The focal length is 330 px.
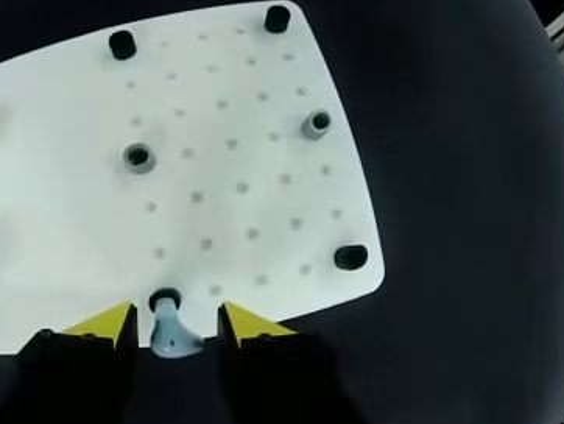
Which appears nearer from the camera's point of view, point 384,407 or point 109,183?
point 109,183

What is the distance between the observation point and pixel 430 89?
0.18 meters

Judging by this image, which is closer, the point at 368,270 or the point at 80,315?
the point at 80,315

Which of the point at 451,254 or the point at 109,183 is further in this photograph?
the point at 451,254

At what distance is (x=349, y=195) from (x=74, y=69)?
149mm

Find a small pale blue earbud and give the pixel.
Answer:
[167, 335]

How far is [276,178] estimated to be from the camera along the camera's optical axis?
5.75 inches

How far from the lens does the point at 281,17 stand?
0.15 metres

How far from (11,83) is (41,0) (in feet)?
0.22

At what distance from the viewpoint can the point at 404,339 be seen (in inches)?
6.21

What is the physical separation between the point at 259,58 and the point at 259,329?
12.5cm

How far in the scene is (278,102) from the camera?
0.15 meters

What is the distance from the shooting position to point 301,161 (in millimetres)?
150

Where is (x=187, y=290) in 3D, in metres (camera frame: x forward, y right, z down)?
(0.131, -0.038, 0.033)

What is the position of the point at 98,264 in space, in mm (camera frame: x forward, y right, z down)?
(123, -76, 24)

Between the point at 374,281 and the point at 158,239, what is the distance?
10.1cm

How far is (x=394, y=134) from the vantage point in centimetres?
16.9

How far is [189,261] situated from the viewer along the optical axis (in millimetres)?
133
